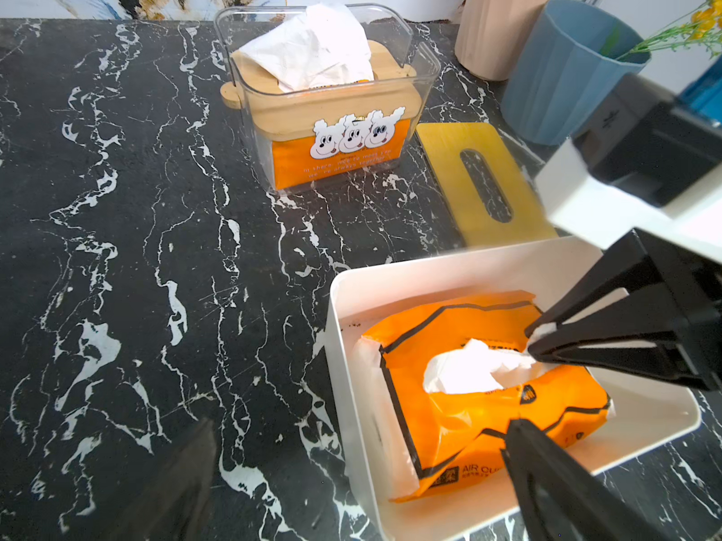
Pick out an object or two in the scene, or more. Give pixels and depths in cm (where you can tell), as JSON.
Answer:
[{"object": "white tissue box", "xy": [353, 327]}, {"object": "white sheet", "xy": [470, 370], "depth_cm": 16.5}, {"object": "orange pack", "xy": [466, 422], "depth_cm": 15.8}]

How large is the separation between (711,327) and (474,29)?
477 mm

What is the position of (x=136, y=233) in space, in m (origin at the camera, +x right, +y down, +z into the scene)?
(-0.193, -0.030, 0.262)

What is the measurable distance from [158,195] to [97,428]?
0.594ft

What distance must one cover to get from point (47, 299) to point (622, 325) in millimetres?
374

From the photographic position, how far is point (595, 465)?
16.3cm

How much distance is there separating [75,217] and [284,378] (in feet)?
0.724

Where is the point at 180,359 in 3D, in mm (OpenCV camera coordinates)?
(-133, 61, 226)

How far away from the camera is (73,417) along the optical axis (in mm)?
200

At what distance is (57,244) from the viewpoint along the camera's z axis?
0.806 ft

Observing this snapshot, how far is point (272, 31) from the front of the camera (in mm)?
256

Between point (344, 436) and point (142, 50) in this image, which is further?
point (142, 50)

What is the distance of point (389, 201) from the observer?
329 millimetres

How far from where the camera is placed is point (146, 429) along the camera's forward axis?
0.205 m

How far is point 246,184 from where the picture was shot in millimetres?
305

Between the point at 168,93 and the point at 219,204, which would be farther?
the point at 168,93

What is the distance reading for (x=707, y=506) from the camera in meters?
0.249

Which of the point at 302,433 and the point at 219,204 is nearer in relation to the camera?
the point at 302,433
